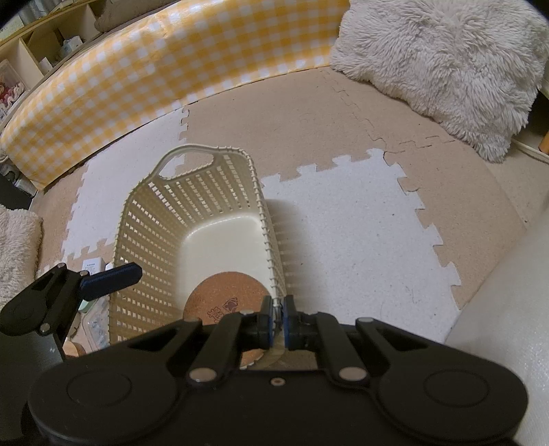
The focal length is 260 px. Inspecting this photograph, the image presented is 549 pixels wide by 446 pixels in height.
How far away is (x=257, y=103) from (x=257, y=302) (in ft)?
1.13

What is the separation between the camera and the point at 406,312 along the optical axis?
0.21 m

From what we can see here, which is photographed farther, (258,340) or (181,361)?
(258,340)

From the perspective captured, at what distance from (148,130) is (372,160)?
0.44 meters

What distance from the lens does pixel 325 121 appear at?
13.70 inches

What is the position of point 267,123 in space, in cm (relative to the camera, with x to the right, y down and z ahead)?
(-2.1, -17.9, 37.1)

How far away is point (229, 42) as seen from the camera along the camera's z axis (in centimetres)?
35.4

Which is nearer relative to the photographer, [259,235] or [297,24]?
[259,235]

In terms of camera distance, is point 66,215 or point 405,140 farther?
point 66,215

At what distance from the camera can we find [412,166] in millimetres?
283

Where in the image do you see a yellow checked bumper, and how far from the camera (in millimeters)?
[164,69], 361 millimeters

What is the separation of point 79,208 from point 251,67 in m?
0.45

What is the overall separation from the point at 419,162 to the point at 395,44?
0.18m

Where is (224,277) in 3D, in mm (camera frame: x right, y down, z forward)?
(-57, 40, 253)

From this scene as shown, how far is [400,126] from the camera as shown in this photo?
12.51 inches

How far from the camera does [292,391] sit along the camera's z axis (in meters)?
0.05

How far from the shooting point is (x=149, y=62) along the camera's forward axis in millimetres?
334

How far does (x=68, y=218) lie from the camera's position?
0.40 m
